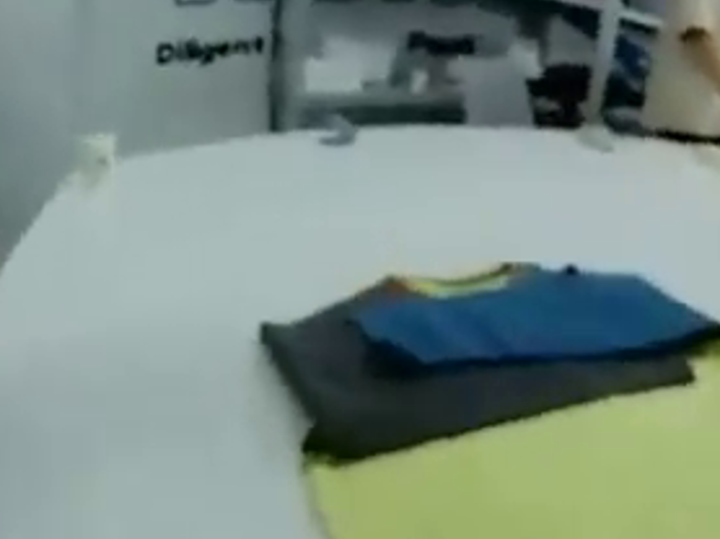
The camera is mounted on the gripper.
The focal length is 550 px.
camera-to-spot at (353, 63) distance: 224.3 cm.
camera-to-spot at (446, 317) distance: 41.0 cm.
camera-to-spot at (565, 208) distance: 73.0 cm.
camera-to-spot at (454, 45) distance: 289.3 cm.
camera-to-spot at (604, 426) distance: 30.3 cm.
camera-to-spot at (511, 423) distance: 31.4 cm.
